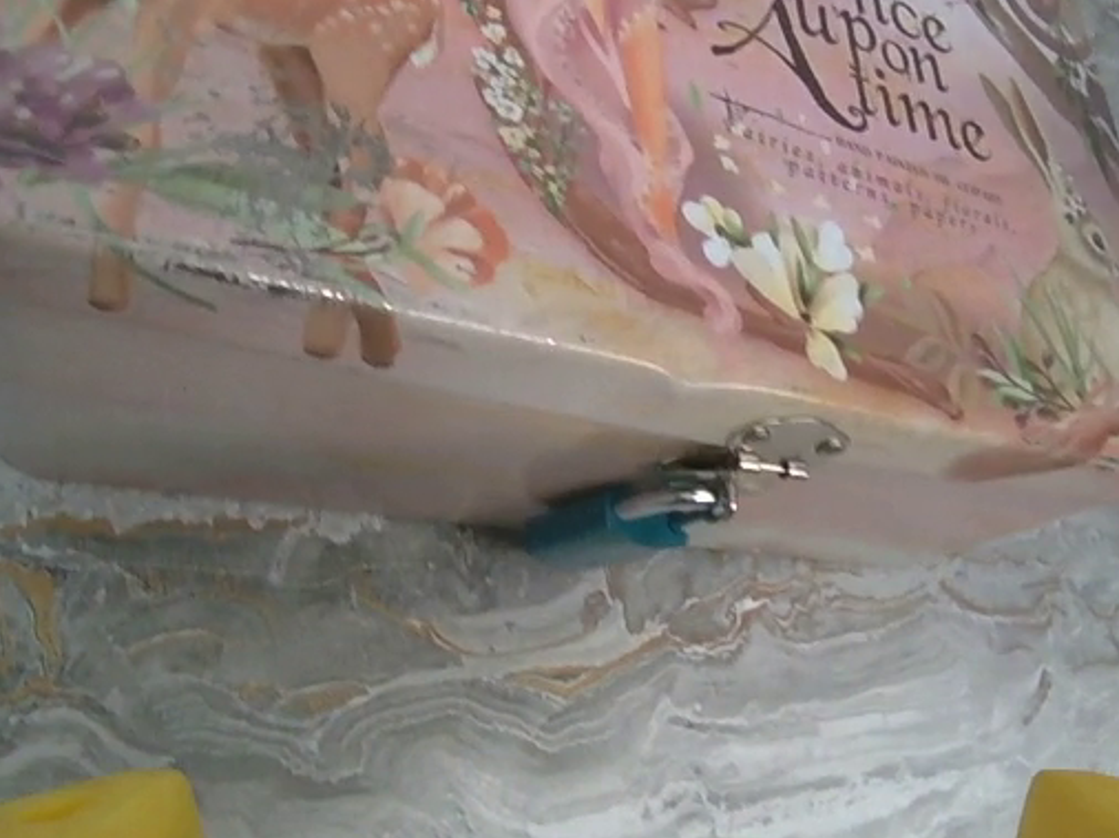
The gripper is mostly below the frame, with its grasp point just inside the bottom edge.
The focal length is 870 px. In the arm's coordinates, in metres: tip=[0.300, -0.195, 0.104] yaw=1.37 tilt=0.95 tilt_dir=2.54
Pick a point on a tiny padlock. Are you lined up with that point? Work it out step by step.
Tiny padlock: pixel (609, 525)
Where the gripper would land, going straight down: (381, 836)
Offset right in the image: about 0.028 m
Offset up in the image: about 0.057 m
Image right, in the arm's axes = (cos(yaw), sin(yaw)) = (cos(1.37), sin(1.37)) = (0.199, 0.980)
Image up, in the arm's axes = (-sin(yaw), cos(yaw)) = (-0.980, 0.199)
Move = offset right * image right + offset up * image up = 0.028 * (0.199, 0.980) + 0.057 * (-0.980, 0.199) = (-0.050, 0.039) m
New position = tip + move = (0.300, -0.195) + (-0.050, 0.039) = (0.250, -0.156) m
Length of the move = sqrt((-0.050)^2 + 0.039^2) = 0.063 m
Lined up (within 0.02 m)? 0.063 >= 0.02, so no
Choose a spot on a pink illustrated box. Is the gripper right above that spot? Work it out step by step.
Pink illustrated box: pixel (538, 184)
Where the gripper would land, going straight down: (381, 836)
Offset right in the image: about -0.011 m (measured in the arm's xy plane; from this camera angle, the point appears right of the landing spot)
Offset up in the image: about 0.084 m
Image right, in the arm's axes = (cos(yaw), sin(yaw)) = (cos(1.37), sin(1.37)) = (0.199, 0.980)
Image up, in the arm's axes = (-sin(yaw), cos(yaw)) = (-0.980, 0.199)
Move = offset right * image right + offset up * image up = -0.011 * (0.199, 0.980) + 0.084 * (-0.980, 0.199) = (-0.085, 0.006) m
New position = tip + move = (0.300, -0.195) + (-0.085, 0.006) = (0.215, -0.189) m
Length of the move = sqrt((-0.085)^2 + 0.006^2) = 0.085 m
Lined up (within 0.02 m)? 0.085 >= 0.02, so no
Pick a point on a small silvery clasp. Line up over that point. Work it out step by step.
Small silvery clasp: pixel (772, 449)
Where the gripper would land, going straight down: (381, 836)
Offset right in the image: about 0.040 m
Offset up in the image: about 0.060 m
Image right, in the arm's axes = (cos(yaw), sin(yaw)) = (cos(1.37), sin(1.37)) = (0.199, 0.980)
Image up, in the arm's axes = (-sin(yaw), cos(yaw)) = (-0.980, 0.199)
Move = offset right * image right + offset up * image up = 0.040 * (0.199, 0.980) + 0.060 * (-0.980, 0.199) = (-0.051, 0.051) m
New position = tip + move = (0.300, -0.195) + (-0.051, 0.051) = (0.249, -0.144) m
Length of the move = sqrt((-0.051)^2 + 0.051^2) = 0.072 m
Lined up to begin with (within 0.02 m)? 0.072 >= 0.02, so no
